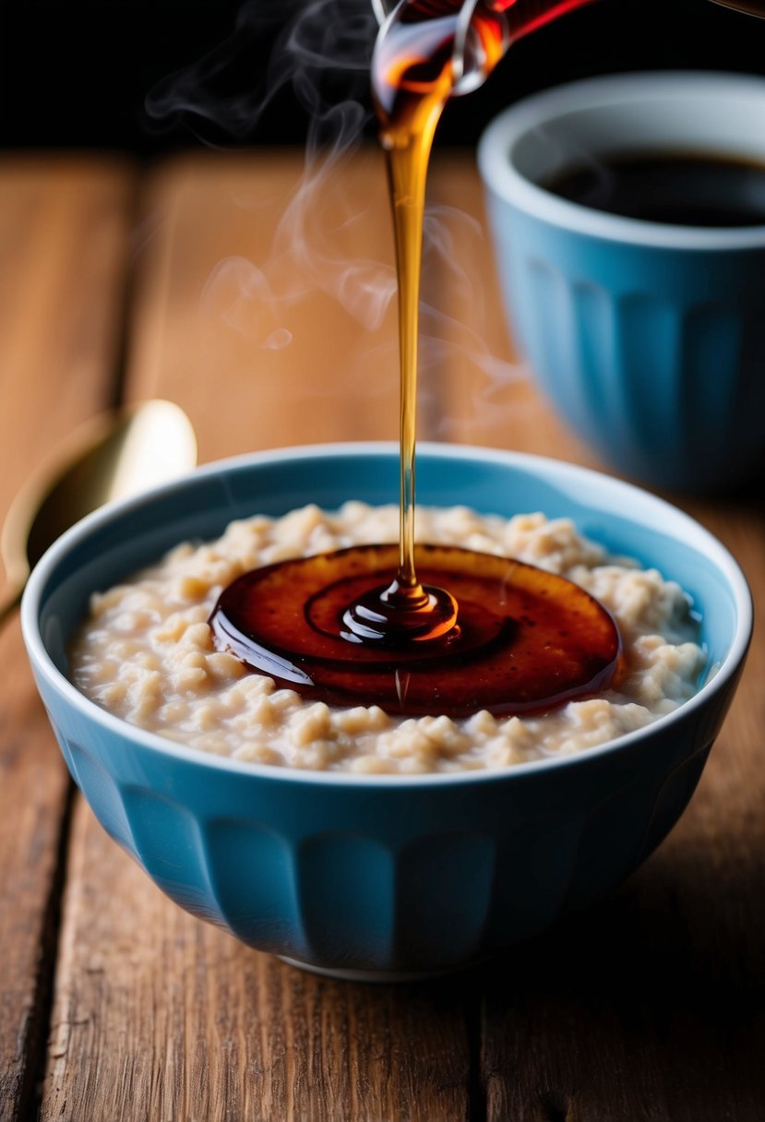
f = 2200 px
[request] What distance is there between the blue ceramic bowl @ column 386, row 826 and the maple syrup swirl @ column 436, row 674?
[reply] 53 millimetres
[request] Could you work out the distance between the oatmeal @ column 294, row 731 and the spot at column 367, row 877?
[reply] 34 millimetres
[request] Depth estimate for the oatmeal @ column 294, row 731, please.
[reply] 431 millimetres
[request] How far back from the lens is the blue ceramic bowl @ column 386, row 826?
[reply] 405 millimetres
[request] Estimate depth: the maple syrup swirl @ column 436, row 674.
[reply] 451 millimetres
